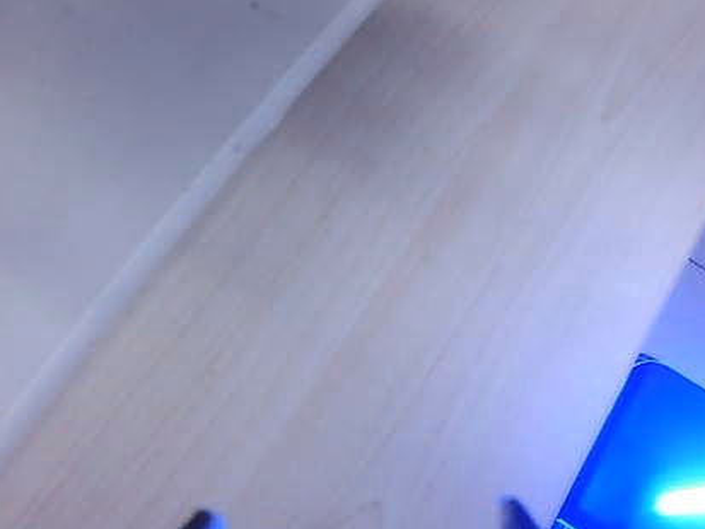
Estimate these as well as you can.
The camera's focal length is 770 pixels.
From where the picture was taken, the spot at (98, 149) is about 236 mm away.
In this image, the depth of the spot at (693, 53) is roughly 321 mm.
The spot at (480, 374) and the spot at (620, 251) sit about 76 mm from each other.
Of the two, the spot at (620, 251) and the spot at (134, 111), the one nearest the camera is the spot at (134, 111).
